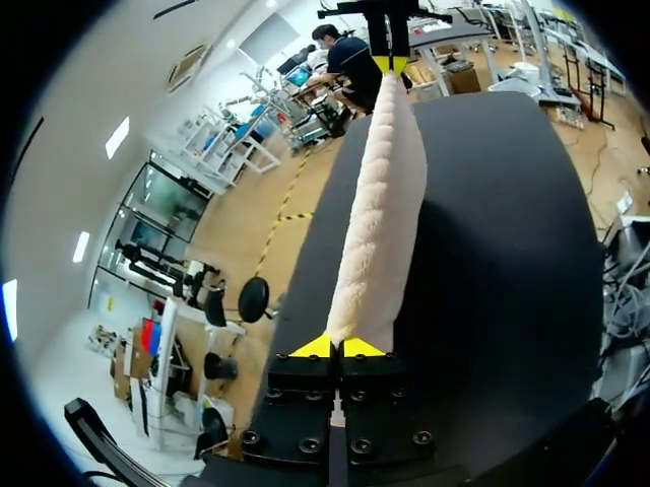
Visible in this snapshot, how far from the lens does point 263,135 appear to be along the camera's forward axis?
394.2cm

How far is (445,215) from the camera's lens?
0.362 metres

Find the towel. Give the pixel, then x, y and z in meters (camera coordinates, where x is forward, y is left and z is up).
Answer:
[381,203], at (0.115, -0.026, 0.027)

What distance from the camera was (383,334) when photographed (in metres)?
0.124

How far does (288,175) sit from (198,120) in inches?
95.48

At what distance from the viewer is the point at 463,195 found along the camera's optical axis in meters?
0.355

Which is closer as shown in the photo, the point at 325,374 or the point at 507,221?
the point at 325,374

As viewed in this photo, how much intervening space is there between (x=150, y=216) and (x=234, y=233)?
8.874 ft

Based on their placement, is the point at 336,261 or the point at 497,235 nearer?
the point at 497,235

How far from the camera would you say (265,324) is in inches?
62.46

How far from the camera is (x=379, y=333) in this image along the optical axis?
0.121m

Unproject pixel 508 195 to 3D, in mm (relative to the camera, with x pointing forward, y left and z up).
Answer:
(295, -326, 106)

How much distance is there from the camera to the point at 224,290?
7.279ft

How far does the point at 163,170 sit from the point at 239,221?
2.821 meters

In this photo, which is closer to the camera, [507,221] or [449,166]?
[507,221]

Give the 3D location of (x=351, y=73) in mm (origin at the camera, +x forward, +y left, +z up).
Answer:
(1208, -134, 1351)

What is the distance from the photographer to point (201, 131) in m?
2.927

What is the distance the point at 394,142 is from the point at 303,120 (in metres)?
2.611
